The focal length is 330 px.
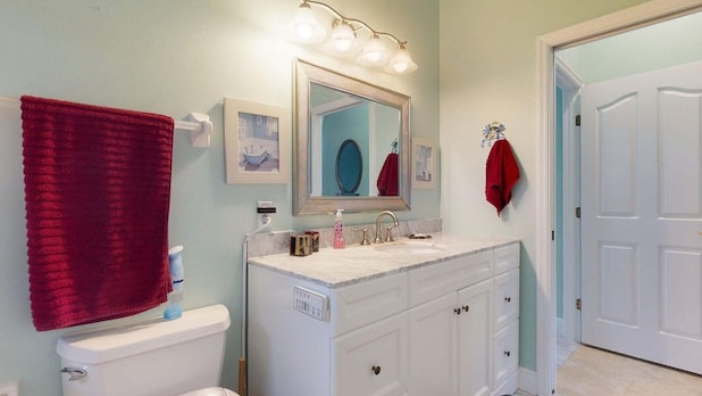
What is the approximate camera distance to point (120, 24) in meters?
1.18

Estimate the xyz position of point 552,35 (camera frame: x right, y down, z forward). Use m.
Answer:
(1.17, -0.94, 1.93)

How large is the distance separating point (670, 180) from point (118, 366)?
10.3ft

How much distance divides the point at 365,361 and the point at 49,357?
1.01 meters

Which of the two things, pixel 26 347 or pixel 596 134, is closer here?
pixel 26 347

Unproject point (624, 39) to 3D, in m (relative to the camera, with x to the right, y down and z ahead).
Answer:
(2.07, -1.20, 2.53)

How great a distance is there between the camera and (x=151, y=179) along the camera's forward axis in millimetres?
1163

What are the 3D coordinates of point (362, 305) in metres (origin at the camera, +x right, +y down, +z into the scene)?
(0.04, 0.37, 1.16)

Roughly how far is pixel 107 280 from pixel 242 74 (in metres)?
0.95

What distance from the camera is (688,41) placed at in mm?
2264

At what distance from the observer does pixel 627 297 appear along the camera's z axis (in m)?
2.40

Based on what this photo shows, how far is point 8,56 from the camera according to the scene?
100cm

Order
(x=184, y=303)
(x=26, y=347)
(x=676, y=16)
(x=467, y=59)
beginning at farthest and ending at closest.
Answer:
(x=467, y=59) → (x=676, y=16) → (x=184, y=303) → (x=26, y=347)

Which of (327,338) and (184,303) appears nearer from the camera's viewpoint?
(327,338)

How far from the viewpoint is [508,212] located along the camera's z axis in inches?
83.4

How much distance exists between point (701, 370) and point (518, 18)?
99.2 inches

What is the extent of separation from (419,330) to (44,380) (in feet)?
4.24

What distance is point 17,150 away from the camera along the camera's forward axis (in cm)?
102

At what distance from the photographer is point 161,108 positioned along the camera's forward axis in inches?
49.9

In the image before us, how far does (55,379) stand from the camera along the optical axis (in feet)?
3.54

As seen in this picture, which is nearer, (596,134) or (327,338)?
(327,338)

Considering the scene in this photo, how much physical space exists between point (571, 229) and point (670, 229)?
576 mm

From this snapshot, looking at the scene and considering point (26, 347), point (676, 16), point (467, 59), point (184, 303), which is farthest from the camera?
point (467, 59)
